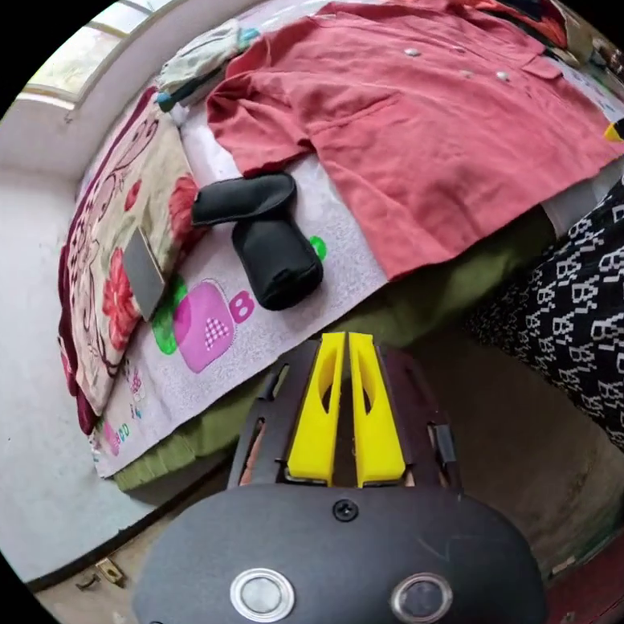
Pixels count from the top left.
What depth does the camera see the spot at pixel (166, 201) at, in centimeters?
33.6
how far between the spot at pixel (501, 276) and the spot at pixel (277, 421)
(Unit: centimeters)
26.1
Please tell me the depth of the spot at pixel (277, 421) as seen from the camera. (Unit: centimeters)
7.4
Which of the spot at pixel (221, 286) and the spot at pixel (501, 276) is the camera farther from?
spot at pixel (221, 286)
